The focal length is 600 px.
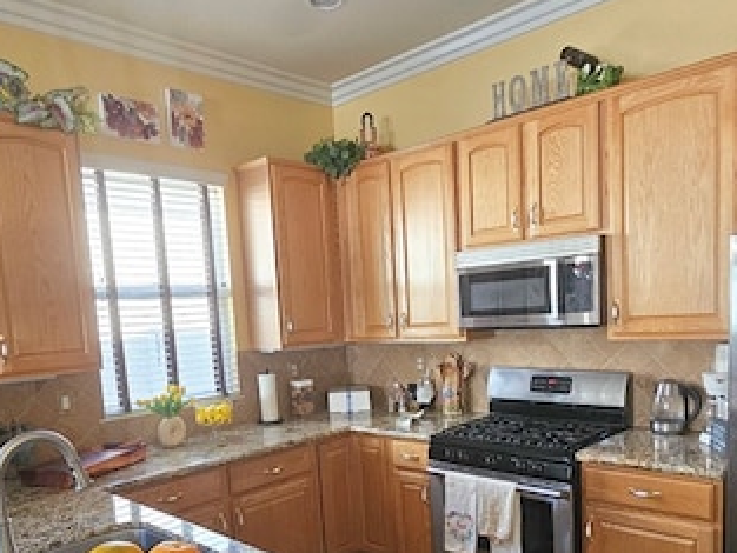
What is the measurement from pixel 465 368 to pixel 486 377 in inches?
5.5

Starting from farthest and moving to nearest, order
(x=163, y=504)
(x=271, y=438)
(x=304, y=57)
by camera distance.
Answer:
(x=304, y=57), (x=271, y=438), (x=163, y=504)

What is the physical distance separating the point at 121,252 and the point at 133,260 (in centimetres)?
7

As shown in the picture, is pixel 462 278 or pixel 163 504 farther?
pixel 462 278

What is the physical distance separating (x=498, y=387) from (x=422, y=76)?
181 cm

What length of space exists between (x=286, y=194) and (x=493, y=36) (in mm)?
1333

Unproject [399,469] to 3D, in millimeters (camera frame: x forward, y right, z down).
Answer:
(3002, 159, 1017)

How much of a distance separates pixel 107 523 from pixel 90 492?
434mm

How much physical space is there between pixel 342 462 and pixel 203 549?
1.77 metres

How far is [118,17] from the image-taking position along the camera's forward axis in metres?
3.03

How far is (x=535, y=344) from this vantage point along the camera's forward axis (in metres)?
3.14

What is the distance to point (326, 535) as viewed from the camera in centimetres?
303

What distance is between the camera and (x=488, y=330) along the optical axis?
10.4ft

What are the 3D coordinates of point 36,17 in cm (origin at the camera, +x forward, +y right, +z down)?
(287, -147, -110)

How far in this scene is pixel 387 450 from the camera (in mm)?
3063

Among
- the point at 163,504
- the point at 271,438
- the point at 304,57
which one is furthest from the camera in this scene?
the point at 304,57

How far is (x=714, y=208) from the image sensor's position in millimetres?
2350

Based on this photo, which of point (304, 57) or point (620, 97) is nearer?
point (620, 97)

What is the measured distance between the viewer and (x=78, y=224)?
2.58 meters

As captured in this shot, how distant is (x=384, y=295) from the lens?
11.3ft

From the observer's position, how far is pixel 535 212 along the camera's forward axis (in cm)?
283

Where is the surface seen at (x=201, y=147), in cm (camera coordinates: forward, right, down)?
(342, -91, -66)

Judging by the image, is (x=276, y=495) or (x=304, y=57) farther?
(x=304, y=57)
